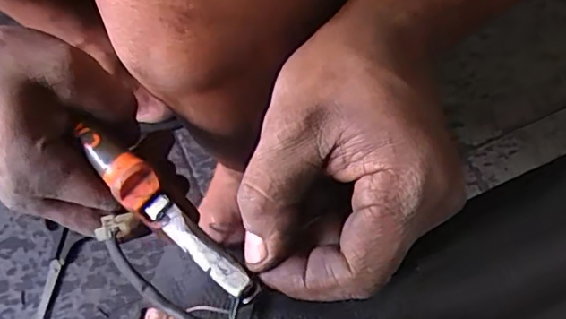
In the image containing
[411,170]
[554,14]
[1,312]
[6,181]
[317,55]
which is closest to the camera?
[411,170]

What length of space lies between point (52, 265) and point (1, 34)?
409 mm

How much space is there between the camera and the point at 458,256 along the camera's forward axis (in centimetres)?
24.1

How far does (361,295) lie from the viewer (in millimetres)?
203

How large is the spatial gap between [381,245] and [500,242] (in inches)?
2.90

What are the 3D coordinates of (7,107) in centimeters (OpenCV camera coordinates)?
(-12.7, -2.4, 26.5)

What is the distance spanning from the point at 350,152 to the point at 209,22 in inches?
3.01

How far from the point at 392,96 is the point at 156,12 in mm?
98

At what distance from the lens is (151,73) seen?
0.826 feet

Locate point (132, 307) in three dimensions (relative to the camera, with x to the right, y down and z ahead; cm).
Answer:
(-15.9, 15.7, 61.0)

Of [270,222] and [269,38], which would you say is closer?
[270,222]

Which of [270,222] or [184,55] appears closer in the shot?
[270,222]

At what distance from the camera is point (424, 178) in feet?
0.647

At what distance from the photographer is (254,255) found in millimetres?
221

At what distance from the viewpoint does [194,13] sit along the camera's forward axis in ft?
0.734

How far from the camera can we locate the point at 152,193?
252 mm

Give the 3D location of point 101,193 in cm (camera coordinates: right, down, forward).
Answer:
(-8.6, 1.6, 27.4)

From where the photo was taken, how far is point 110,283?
62.3cm

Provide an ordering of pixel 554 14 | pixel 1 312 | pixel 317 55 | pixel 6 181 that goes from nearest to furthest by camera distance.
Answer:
pixel 317 55 < pixel 6 181 < pixel 1 312 < pixel 554 14

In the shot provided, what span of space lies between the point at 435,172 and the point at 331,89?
0.163ft

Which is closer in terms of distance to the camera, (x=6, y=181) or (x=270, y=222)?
(x=270, y=222)

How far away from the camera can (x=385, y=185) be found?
0.651ft
